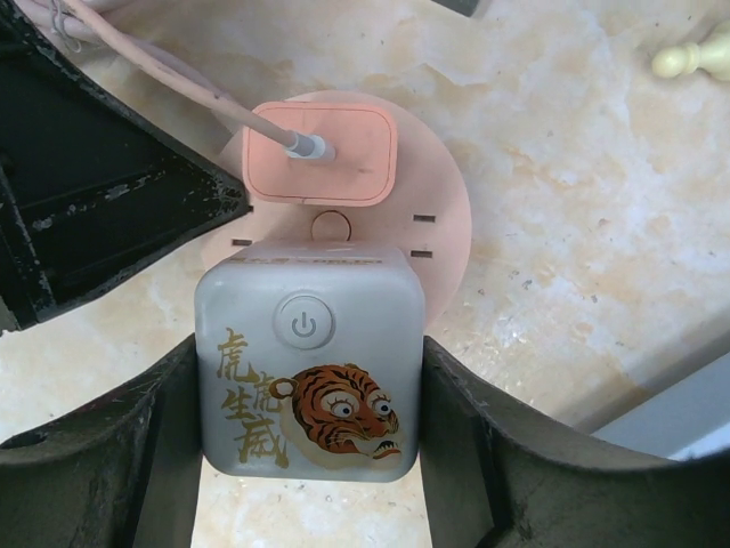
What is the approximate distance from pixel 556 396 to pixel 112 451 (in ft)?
0.62

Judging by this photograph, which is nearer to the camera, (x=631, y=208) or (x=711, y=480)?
(x=711, y=480)

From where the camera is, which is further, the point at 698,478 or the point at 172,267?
the point at 172,267

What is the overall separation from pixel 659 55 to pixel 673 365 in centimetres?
12.4

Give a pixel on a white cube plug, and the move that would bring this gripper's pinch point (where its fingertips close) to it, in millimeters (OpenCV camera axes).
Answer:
(308, 377), offset (2, 3, -32)

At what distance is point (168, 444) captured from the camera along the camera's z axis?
9.8cm

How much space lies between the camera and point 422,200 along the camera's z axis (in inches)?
7.53

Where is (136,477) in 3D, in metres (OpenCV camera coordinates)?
(-0.040, 0.035, 0.082)

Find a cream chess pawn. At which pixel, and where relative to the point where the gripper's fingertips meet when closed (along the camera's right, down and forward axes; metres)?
[728, 48], offset (0.144, -0.102, 0.037)

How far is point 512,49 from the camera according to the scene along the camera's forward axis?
20.1cm

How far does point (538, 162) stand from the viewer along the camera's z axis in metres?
0.21

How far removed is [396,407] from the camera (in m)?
0.12

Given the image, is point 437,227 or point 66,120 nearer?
point 66,120

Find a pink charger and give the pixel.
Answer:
[323, 154]

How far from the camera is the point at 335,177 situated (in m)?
0.16

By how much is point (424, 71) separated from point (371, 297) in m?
0.13

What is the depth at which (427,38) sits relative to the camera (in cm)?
20.1

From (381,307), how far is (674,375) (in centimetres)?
16.6

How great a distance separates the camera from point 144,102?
0.20 metres

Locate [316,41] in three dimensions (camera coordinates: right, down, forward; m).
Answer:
(-0.020, -0.095, 0.201)
